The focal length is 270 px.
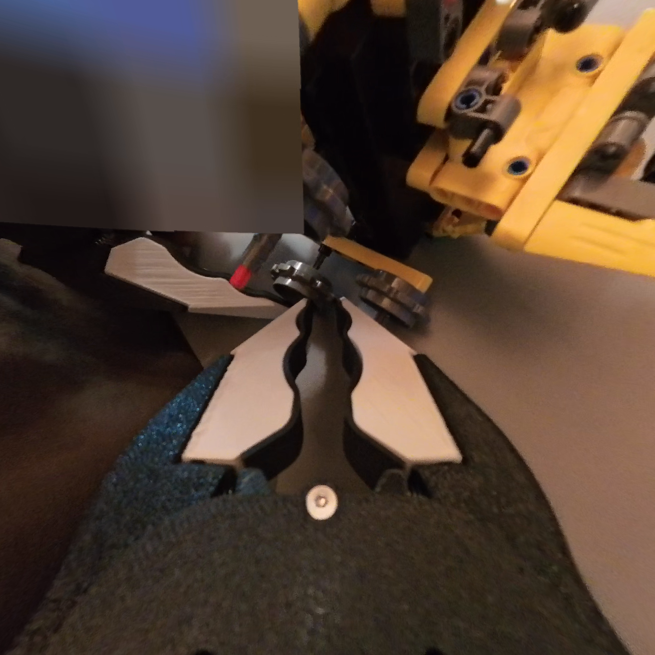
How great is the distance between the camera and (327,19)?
0.06 metres

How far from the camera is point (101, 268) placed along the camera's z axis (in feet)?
0.43

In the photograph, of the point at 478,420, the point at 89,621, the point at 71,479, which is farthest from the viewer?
the point at 71,479

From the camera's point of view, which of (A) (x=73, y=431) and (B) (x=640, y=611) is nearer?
(B) (x=640, y=611)

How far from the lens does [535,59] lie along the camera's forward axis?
0.244 feet

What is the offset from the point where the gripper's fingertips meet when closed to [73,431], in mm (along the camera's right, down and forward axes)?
(-148, 75, 8)

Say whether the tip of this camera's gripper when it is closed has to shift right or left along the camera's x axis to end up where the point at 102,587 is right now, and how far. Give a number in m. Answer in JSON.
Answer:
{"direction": "left", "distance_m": 0.034}

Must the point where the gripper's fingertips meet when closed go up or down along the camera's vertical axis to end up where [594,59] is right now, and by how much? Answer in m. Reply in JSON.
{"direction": "up", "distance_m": 0.057}

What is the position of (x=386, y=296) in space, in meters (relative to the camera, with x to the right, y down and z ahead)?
(0.026, -0.013, 0.121)

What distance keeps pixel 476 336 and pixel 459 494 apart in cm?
9.5

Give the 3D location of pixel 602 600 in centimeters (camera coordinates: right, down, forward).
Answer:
(10.0, 9.9, 10.0)

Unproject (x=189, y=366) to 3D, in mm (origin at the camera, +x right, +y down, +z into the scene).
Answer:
(-100, 28, 199)

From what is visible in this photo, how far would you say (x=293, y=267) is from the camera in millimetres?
142

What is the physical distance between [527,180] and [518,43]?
0.03 m

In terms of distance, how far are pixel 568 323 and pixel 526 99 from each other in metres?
0.09

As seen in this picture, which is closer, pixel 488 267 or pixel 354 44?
pixel 354 44

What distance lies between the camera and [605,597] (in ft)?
0.33

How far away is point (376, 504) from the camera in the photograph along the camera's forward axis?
5.2 cm

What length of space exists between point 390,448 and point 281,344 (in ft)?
0.17

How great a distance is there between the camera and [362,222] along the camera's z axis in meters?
0.13

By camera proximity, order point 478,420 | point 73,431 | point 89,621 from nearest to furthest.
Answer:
point 89,621 → point 478,420 → point 73,431

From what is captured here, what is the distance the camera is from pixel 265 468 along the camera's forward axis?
6.8cm

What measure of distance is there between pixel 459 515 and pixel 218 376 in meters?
0.07

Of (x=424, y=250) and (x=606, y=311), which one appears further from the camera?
(x=424, y=250)

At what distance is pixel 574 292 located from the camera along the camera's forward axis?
0.12 m

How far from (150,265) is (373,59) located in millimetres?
126

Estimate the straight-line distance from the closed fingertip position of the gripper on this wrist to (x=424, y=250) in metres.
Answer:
0.06
